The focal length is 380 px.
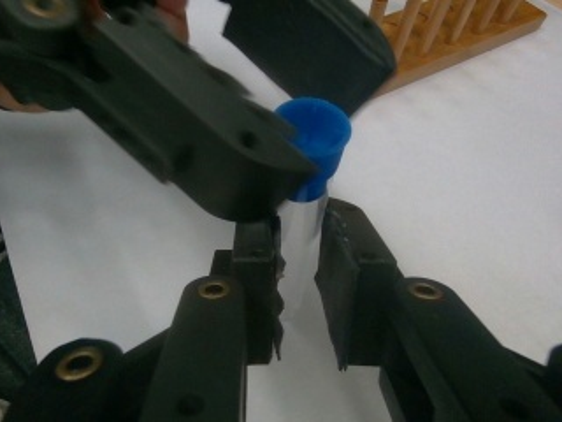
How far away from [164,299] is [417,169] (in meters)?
0.180

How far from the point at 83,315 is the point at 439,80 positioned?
30.3cm

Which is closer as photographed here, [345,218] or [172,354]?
[172,354]

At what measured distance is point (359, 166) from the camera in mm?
259

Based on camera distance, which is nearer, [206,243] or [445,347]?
[445,347]

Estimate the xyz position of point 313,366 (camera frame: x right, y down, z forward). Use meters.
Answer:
(0.016, 0.076, 0.188)

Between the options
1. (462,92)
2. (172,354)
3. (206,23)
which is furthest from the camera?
(206,23)

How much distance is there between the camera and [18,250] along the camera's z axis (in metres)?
0.212

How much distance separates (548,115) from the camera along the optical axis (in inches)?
11.54

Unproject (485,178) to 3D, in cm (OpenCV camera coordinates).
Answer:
(13.4, -2.1, 25.8)

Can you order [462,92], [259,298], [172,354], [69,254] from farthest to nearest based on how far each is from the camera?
[462,92], [69,254], [259,298], [172,354]

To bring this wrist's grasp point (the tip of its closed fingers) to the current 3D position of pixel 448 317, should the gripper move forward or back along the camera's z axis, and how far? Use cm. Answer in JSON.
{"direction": "back", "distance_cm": 4.7}

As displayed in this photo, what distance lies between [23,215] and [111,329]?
0.322 ft

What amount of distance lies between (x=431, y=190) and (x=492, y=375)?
0.212 meters

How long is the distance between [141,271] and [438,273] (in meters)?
0.166

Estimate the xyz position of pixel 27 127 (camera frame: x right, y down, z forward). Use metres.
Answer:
(-0.184, -0.060, 0.265)

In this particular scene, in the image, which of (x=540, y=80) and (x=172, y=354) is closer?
(x=172, y=354)

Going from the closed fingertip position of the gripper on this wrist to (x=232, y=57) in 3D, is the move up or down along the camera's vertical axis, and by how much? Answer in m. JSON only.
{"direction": "up", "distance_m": 0.134}

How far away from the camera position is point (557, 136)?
28.1 centimetres

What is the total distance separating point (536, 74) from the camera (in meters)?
0.319

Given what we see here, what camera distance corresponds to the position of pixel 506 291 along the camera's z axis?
215 mm

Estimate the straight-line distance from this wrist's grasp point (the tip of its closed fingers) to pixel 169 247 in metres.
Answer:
0.127

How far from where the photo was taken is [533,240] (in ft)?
0.767

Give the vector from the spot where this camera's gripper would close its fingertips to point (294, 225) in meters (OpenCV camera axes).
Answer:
(0.000, -0.003, -0.029)

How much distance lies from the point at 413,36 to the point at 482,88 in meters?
0.068

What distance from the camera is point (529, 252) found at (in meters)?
0.229

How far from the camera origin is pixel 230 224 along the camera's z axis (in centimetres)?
22.9
